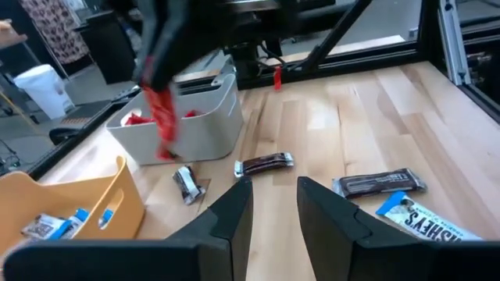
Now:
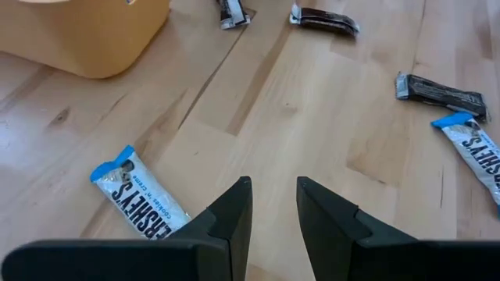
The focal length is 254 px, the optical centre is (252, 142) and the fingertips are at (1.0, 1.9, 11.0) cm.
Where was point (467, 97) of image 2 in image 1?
[395, 177]
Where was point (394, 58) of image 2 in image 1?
[327, 168]
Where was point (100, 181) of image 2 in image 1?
out of view
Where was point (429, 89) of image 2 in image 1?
[361, 184]
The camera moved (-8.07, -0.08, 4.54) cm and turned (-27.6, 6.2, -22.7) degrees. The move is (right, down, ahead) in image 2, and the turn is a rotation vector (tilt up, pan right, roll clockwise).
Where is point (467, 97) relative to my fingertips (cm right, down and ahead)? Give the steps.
In image 1: (395, 177)
Lens distortion: small
Corrected for the turn = (395, 177) rotated by (27.6, -6.2, 22.7) degrees = (362, 102)
Disparity in x = 362 - 467 = -105 px
Pixels from centre = 362 - 252 = 110 px
Depth = (focal length * move right - pixels from centre * move ahead) / disparity = (254 * (-8.07) - 110 * 4.54) / (-105) = (-2049.78 - 499.4) / (-105) = -2549.18 / (-105) = 24.3 cm
Right of the camera ~ 20.9 cm
Down from the camera ~ -4.3 cm
From the fingertips = (right, down, depth) - fingertips = (20.9, -4.3, 24.3) - (1.0, 1.9, 11.0) = (19.9, -6.2, 13.3) cm
Would the fingertips close on that exact spot? no
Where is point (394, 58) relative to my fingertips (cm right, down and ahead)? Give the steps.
In image 1: (327, 168)
Lens distortion: small
Corrected for the turn = (327, 168) rotated by (27.6, -6.2, 22.7) degrees = (309, 68)
Disparity in x = 309 - 394 = -85 px
Pixels from centre = 309 - 252 = 57 px
Depth = (focal length * move right - pixels from centre * move ahead) / disparity = (254 * (-8.07) - 57 * 4.54) / (-85) = (-2049.78 - 258.78) / (-85) = -2308.56 / (-85) = 27.2 cm
Right of the camera ~ 15.5 cm
Down from the camera ~ -9.2 cm
From the fingertips = (right, down, depth) - fingertips = (15.5, -9.2, 27.2) - (1.0, 1.9, 11.0) = (14.5, -11.1, 16.2) cm
Would the fingertips close on that exact spot? no
